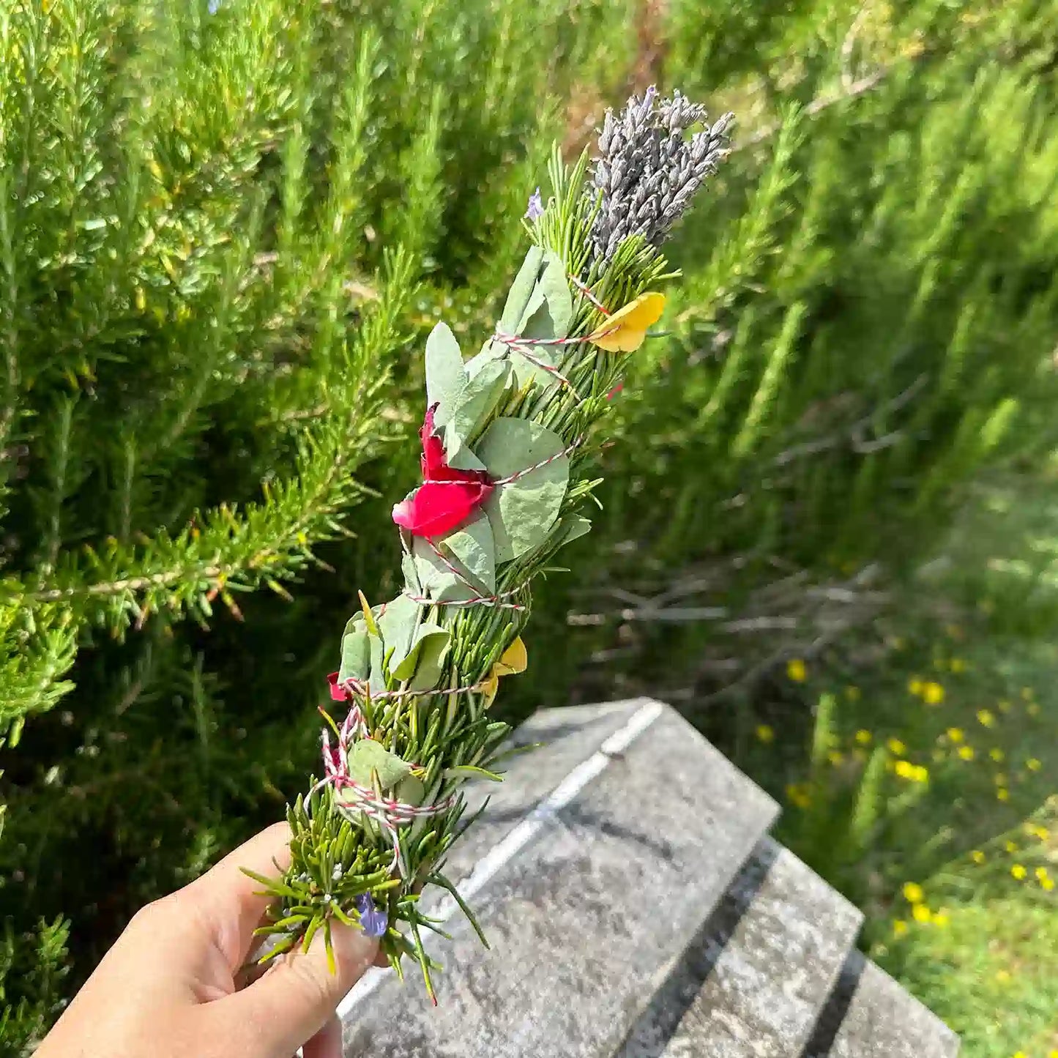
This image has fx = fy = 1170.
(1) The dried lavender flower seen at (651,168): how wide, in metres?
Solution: about 0.030 m
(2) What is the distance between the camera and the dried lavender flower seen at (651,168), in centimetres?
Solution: about 32.0 cm
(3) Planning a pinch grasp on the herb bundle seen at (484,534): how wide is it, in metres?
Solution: about 0.046 m
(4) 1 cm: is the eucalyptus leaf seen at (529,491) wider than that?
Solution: yep
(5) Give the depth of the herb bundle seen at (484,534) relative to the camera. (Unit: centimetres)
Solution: about 32.7 cm
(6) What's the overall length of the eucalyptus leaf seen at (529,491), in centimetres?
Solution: about 3.7 cm
